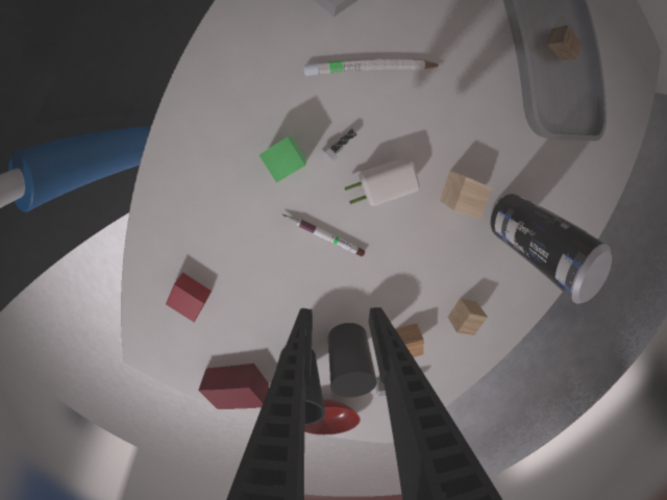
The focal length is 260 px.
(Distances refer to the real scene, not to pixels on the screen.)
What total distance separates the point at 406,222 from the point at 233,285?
19.1 centimetres

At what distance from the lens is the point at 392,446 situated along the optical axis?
78.24 inches

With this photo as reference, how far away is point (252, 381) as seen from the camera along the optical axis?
0.30 meters

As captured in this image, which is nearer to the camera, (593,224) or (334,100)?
(334,100)

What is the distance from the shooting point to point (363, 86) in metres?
0.19

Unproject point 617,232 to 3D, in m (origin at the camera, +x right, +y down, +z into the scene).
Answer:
(0.590, -0.036, 0.313)

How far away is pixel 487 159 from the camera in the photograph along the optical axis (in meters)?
0.22

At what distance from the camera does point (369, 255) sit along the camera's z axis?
0.26 m

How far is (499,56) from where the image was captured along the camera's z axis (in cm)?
17.0

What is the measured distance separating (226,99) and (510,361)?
0.68m

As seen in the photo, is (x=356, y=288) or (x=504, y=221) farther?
(x=356, y=288)

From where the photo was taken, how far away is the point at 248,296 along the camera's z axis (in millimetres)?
274

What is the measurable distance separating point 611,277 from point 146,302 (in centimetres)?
78.8

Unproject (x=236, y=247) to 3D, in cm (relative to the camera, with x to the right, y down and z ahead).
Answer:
(-9.6, -0.3, 24.7)

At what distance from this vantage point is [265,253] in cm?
25.2

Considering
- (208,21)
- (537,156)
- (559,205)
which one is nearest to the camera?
(208,21)

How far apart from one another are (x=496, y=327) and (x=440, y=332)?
101mm
